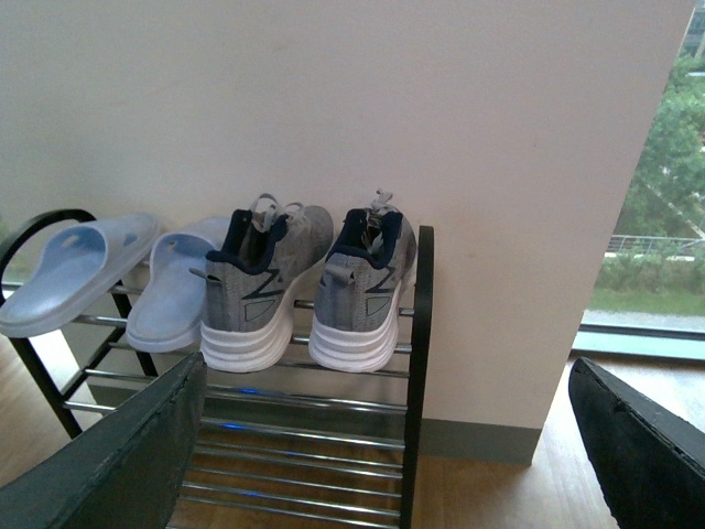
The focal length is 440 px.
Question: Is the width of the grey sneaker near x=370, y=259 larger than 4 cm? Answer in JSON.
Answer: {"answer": true}

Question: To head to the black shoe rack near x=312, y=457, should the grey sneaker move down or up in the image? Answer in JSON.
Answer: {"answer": "down"}

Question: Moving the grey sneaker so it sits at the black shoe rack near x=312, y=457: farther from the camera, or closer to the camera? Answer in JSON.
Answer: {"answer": "farther"}

